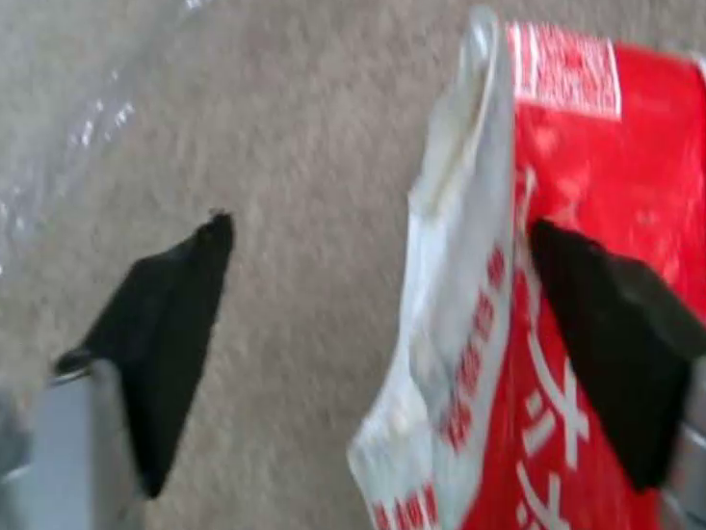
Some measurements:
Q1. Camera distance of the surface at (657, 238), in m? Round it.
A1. 0.14 metres or so.

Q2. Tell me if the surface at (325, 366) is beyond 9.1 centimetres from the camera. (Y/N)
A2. Y

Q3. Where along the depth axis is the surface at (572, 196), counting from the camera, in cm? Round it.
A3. 14 centimetres or so.

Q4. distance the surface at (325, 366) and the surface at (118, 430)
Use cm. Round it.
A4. Around 11 centimetres, point to point.

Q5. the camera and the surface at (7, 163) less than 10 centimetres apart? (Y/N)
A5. N

